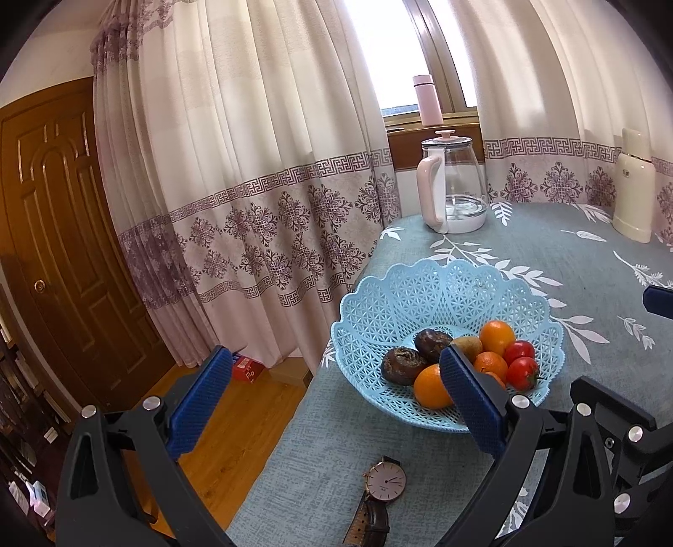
In this photo, of the surface at (281, 88) and the surface at (529, 228), the one closer to the camera is the surface at (529, 228).
Checking the surface at (523, 227) against the surface at (459, 446), the farther from the camera turns out to be the surface at (523, 227).
The real-world distance between the surface at (463, 102) and the surface at (413, 330) is approximately 79.2 centimeters.
Comparing the surface at (463, 102) and the surface at (164, 351), the more distant object is the surface at (164, 351).
In camera coordinates, the surface at (413, 330) has a depth of 27.9 centimeters.
The surface at (459, 446) lies at a distance from the surface at (523, 227) of about 46.6 centimeters.
